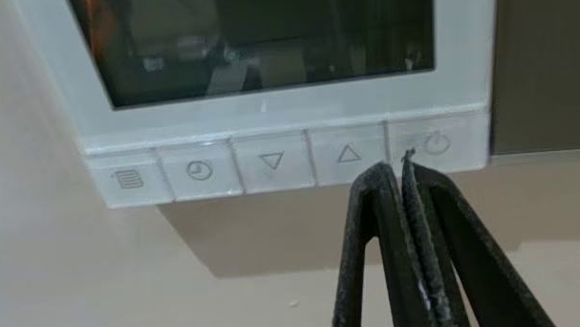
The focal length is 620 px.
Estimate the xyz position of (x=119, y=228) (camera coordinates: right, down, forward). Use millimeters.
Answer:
(-45, 18, 165)

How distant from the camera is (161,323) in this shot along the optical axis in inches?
7.44

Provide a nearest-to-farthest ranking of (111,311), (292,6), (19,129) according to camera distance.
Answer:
1. (292,6)
2. (19,129)
3. (111,311)

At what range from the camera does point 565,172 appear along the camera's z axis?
0.148 metres

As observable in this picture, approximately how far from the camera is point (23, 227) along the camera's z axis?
6.55 inches

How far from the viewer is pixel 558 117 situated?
12.1 cm

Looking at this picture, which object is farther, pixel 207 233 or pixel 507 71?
pixel 207 233

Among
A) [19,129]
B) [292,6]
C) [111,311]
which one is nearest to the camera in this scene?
[292,6]

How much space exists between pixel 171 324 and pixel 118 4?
4.29 inches

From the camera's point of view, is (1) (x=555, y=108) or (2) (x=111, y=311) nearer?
(1) (x=555, y=108)

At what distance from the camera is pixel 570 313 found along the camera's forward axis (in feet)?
0.586

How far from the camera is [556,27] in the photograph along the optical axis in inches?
4.37

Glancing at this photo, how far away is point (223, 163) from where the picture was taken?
13.1 cm

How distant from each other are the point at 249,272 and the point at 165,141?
0.059m

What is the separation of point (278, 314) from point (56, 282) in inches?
2.56

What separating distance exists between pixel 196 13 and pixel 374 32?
32 mm

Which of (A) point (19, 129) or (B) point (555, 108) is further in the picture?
(A) point (19, 129)

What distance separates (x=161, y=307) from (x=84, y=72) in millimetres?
88

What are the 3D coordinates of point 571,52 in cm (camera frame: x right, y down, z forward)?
(5.2, -2.0, 11.3)

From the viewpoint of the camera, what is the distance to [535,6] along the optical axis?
0.360ft

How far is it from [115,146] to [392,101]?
5.7 centimetres

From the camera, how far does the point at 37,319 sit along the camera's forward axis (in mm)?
190

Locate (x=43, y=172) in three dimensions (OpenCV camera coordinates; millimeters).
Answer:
(-61, 3, 155)
